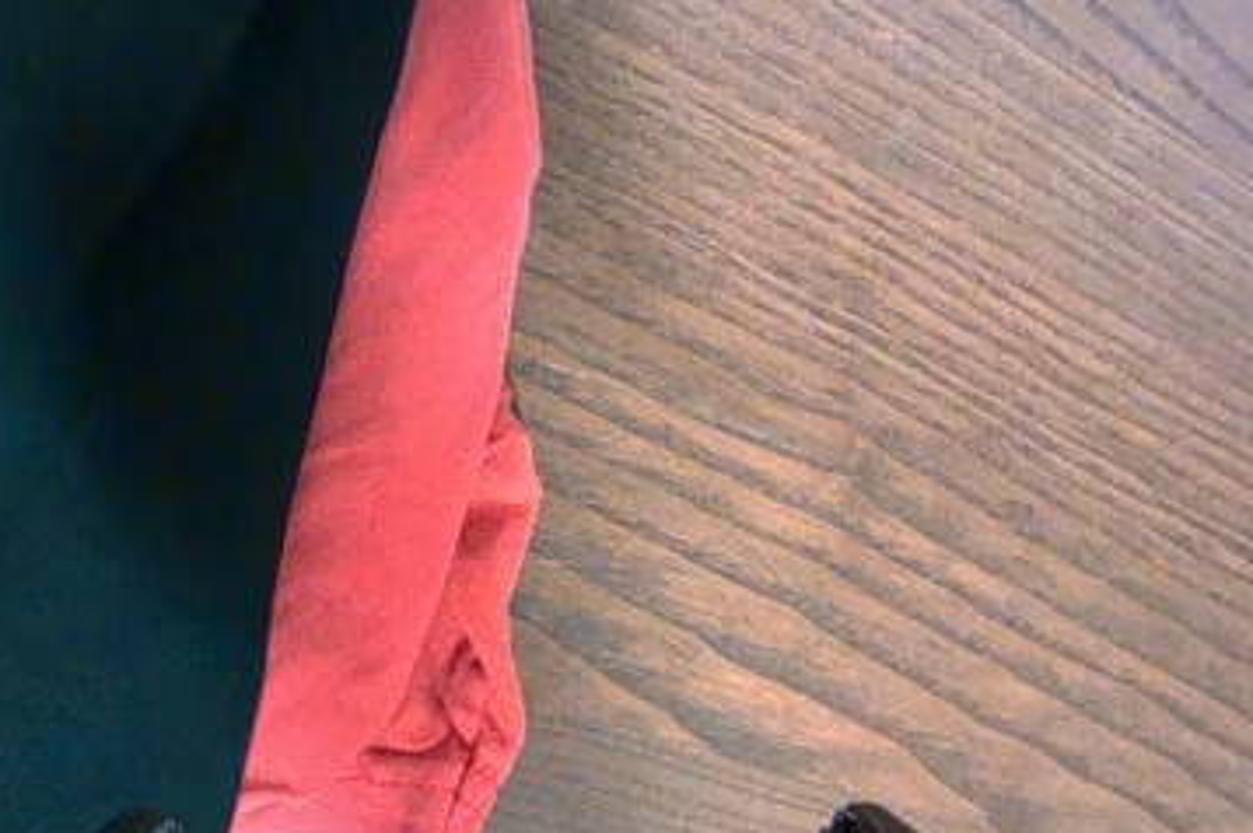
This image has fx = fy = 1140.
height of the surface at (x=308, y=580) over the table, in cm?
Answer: 1.7cm
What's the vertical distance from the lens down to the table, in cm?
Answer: 22.6cm
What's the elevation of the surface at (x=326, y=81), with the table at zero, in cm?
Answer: 2.3cm
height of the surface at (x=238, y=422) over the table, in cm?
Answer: 2.0cm
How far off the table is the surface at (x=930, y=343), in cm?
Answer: 0.0cm
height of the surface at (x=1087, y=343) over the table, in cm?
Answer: 0.0cm
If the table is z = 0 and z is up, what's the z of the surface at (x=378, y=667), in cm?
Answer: 1.7cm
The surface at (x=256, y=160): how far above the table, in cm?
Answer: 2.5cm
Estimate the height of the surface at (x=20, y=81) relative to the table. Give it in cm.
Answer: 3.6cm
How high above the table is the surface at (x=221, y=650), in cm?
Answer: 1.9cm
